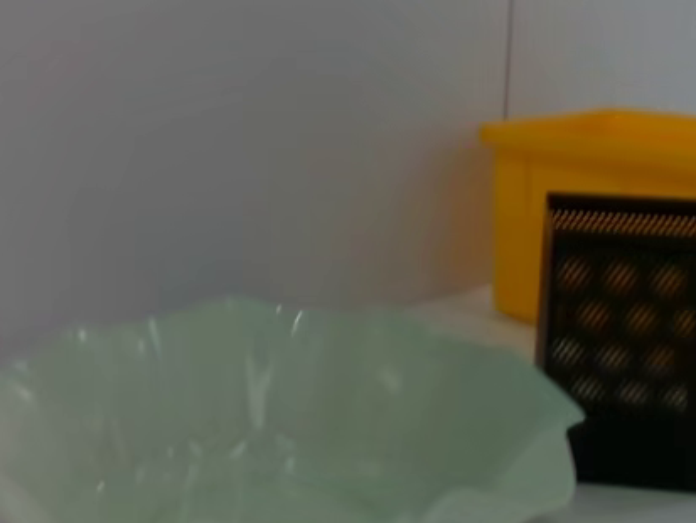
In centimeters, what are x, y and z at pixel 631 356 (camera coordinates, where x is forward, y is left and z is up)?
(41.3, -11.3, -3.8)

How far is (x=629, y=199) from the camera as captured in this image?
463 mm

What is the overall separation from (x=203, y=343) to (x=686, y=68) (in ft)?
1.760

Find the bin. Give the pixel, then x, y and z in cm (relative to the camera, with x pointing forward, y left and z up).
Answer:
(637, 159), at (54.0, -15.2, 5.4)

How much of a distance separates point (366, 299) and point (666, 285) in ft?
0.837

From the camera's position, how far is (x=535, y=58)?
696mm

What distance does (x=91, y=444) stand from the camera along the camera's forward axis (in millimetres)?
414

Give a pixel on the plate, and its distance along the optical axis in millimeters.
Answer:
[250,466], 429 millimeters

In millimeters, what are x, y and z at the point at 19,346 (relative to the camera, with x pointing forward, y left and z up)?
(485, 155, -40)

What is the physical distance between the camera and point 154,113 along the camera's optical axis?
0.505m

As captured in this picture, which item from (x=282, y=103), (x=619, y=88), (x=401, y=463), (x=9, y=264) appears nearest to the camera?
(x=401, y=463)

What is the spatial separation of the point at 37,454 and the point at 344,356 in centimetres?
13.2

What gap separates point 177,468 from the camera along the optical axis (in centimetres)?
42.6

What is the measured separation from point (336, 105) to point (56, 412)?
25.5 cm

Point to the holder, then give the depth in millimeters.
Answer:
[641, 339], 411 millimeters

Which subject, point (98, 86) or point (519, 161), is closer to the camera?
point (98, 86)

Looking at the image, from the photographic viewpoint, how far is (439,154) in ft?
2.134

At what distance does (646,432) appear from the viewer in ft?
1.377

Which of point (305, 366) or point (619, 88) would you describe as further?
point (619, 88)

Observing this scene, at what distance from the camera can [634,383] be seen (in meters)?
0.416
